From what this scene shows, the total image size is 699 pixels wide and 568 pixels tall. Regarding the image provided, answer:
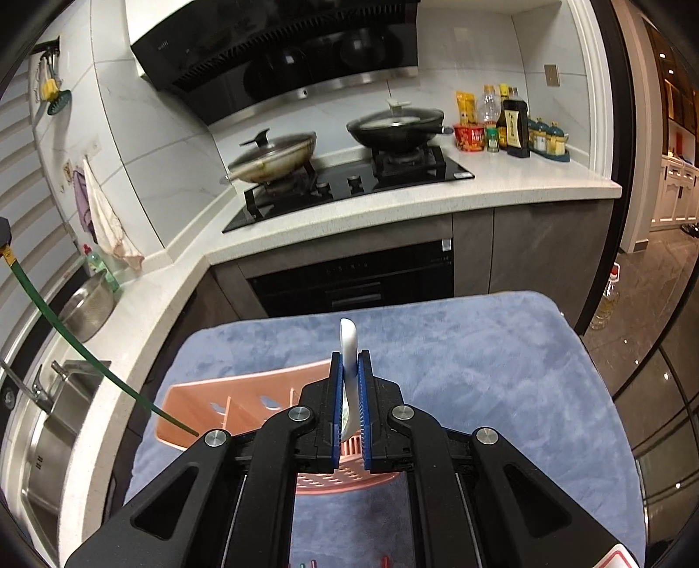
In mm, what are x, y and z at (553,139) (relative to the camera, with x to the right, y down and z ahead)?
(738, -564, 655)

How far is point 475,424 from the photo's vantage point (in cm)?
24.2

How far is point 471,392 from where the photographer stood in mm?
274

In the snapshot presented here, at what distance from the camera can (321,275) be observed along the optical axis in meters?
0.756

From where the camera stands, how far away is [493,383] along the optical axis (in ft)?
0.899

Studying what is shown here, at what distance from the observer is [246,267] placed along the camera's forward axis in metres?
0.732

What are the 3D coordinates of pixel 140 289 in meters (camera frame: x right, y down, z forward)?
(-0.649, -0.012, 0.651)

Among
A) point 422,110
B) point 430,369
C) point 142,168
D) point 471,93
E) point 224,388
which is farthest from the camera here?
point 471,93

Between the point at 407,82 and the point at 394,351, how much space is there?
1069 mm

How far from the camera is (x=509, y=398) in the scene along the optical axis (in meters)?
0.251

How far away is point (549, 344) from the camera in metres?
0.288

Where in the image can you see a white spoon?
[348,349]

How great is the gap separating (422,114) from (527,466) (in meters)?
0.894

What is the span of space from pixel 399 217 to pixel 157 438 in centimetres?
62.2

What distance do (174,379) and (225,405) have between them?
0.303 m

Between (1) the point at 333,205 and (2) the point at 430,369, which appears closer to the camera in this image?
(2) the point at 430,369

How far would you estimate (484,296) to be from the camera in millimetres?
397

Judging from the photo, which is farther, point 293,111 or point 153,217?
point 293,111
